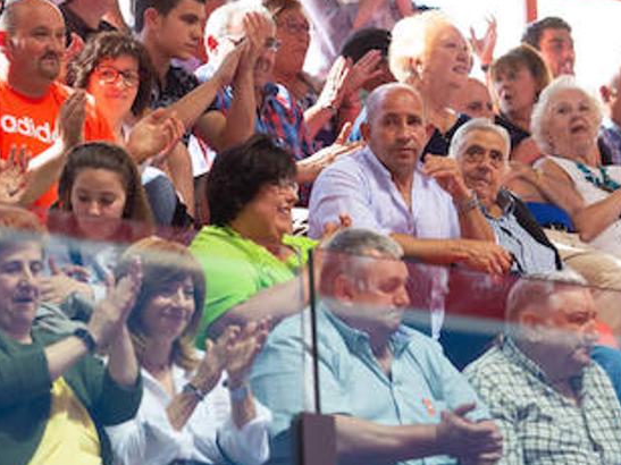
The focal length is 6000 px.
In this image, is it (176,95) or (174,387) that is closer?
(174,387)

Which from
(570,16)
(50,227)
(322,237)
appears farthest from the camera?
(570,16)

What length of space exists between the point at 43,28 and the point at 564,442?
3.44 metres

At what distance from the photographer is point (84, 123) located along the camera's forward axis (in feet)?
53.2

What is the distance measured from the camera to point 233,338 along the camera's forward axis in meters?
12.7

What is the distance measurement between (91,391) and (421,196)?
5109 mm

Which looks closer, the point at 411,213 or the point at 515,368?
the point at 515,368

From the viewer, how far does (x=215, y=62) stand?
61.9ft

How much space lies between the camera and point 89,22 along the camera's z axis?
2060 cm

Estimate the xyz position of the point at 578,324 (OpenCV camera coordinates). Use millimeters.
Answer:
(608, 210, 13632)

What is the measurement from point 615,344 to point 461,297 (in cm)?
64

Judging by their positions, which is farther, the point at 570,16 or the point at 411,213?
the point at 570,16

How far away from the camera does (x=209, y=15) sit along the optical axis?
20.6 metres

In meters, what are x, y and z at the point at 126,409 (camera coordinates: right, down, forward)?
(-0.38, 0.37, 12.42)

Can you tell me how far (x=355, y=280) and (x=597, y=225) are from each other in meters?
6.48

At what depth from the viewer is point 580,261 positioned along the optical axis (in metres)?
18.1

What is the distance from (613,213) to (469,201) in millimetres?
1919

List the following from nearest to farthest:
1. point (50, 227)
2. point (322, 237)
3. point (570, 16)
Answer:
1. point (50, 227)
2. point (322, 237)
3. point (570, 16)

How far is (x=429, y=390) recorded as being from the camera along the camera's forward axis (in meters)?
13.2

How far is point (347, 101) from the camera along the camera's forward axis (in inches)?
827

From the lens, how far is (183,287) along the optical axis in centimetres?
1259

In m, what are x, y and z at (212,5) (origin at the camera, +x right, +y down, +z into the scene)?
(-0.34, -0.79, 20.94)

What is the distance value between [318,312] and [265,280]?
17 cm
